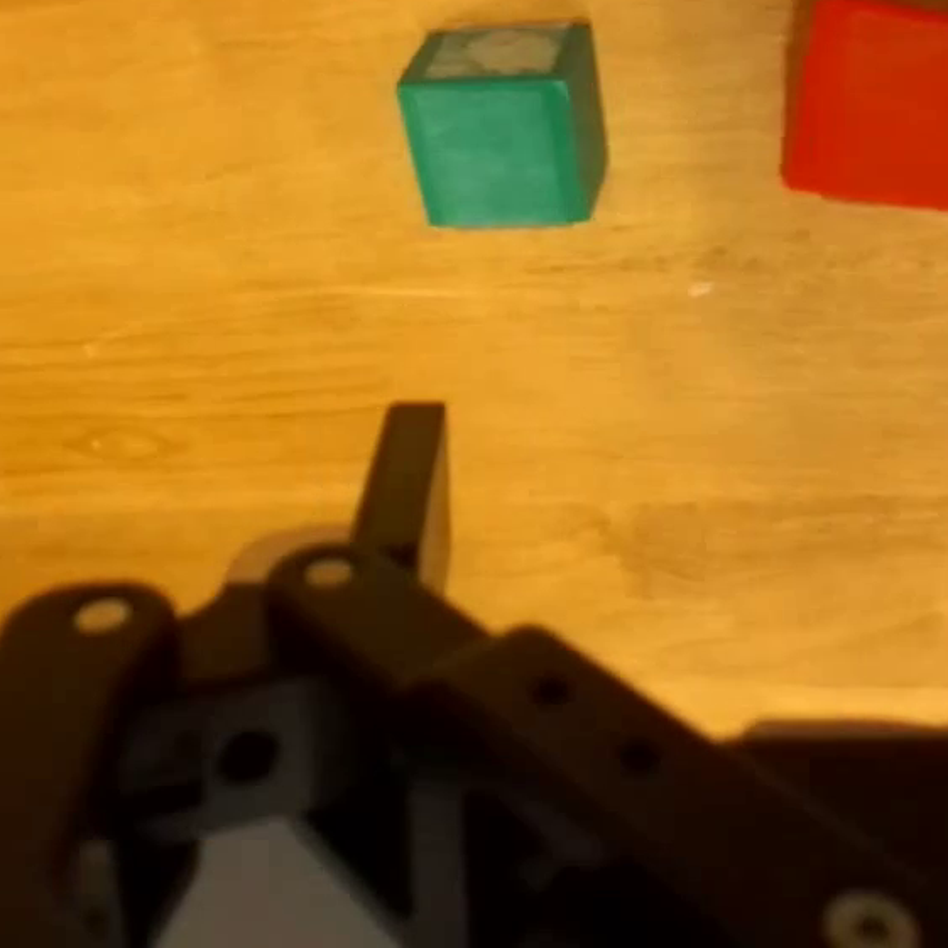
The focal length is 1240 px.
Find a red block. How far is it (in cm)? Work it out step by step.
Pixel: (923, 80)
Edges: (902, 205), (931, 13)
Span in pixels = sqrt((931 - 902)^2 + (205 - 13)^2) = 194 px
Physical span ≈ 3.2 cm
Distance = focal length * physical span / span in pixels = 1240 * 3.2 / 194 = 20.5 cm
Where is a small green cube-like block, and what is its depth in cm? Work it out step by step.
Pixel: (502, 108)
Edges: (495, 28), (509, 225)
Span in pixels = sqrt((509 - 495)^2 + (225 - 28)^2) = 197 px
Physical span ≈ 3.8 cm
Distance = focal length * physical span / span in pixels = 1240 * 3.8 / 197 = 23.9 cm
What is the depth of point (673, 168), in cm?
26.0
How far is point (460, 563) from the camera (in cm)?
35.5
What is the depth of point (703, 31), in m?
0.24
